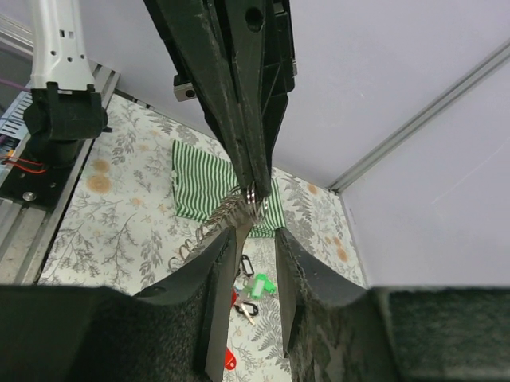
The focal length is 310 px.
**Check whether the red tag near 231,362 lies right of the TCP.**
No

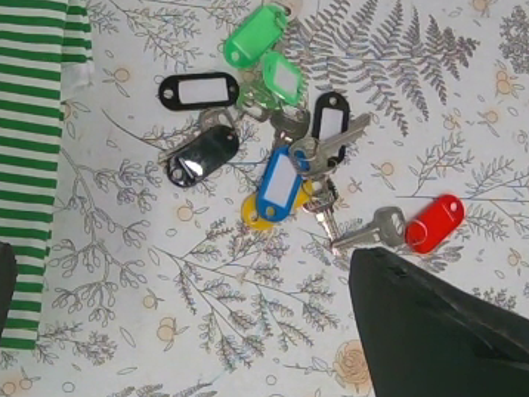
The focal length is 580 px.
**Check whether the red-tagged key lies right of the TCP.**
Yes

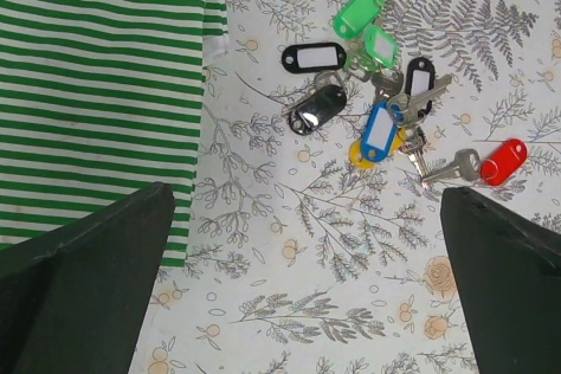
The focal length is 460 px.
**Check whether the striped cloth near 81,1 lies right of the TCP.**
No

